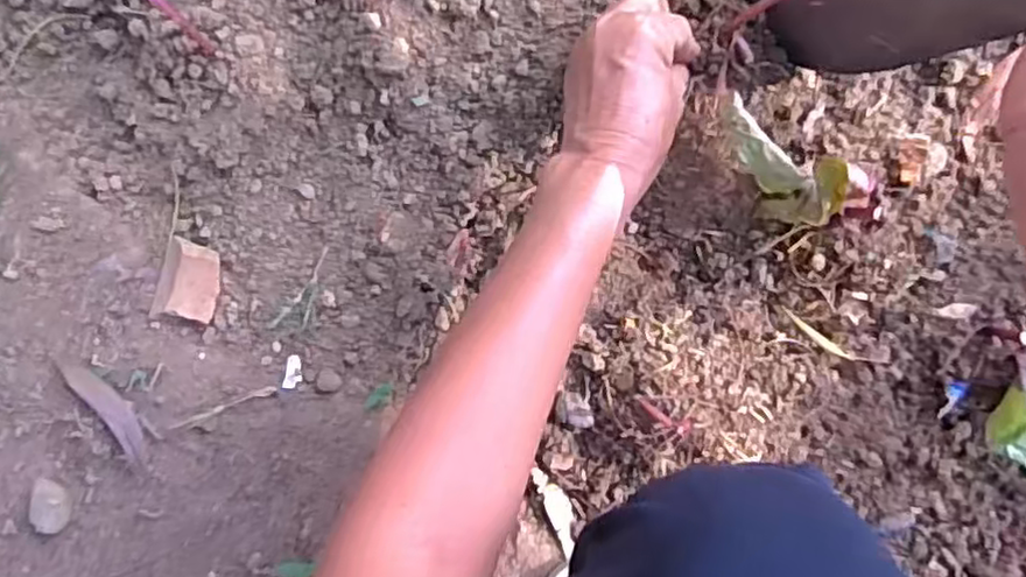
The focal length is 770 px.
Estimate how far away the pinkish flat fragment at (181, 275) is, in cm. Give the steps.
Endpoints: (201, 245), (181, 320)
Physical span ≈ 5.4 cm
Span in the image = √((201 - 181)² + (320 - 245)²) = 78 px
Distance = focal length × physical span / span in the image = 770 × 5.4 / 78 = 53.3 cm
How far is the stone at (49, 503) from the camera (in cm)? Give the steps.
Endpoints: (45, 477), (45, 536)
Physical span ≈ 4.4 cm
Span in the image = 536 - 477 = 59 px
Distance = focal length × physical span / span in the image = 770 × 4.4 / 59 = 57.4 cm
